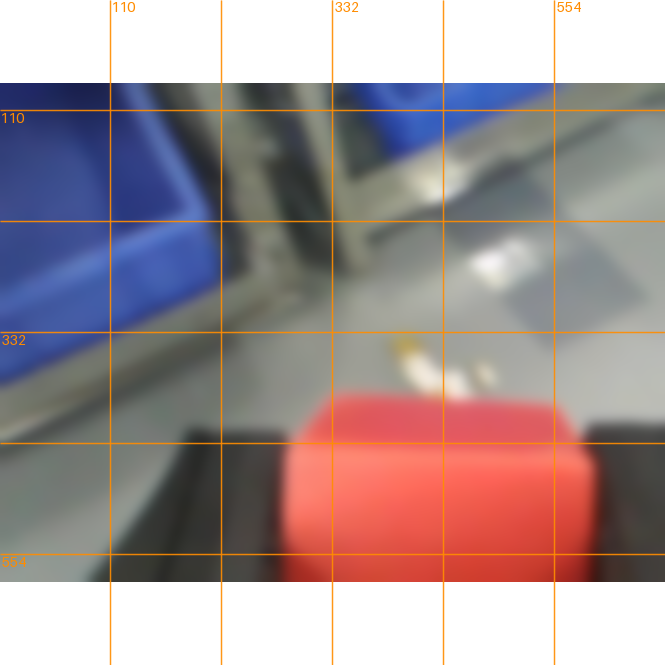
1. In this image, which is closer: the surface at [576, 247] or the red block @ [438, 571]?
the red block @ [438, 571]
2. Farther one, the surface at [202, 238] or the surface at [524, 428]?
the surface at [202, 238]
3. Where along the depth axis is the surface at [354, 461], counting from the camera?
10.8 centimetres
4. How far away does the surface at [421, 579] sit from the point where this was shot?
11.0 centimetres
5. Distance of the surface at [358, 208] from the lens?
137.0 centimetres
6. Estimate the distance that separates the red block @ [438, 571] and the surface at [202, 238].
104.7 centimetres
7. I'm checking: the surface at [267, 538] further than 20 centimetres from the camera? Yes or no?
no
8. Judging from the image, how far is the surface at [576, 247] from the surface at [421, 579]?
130.1 centimetres
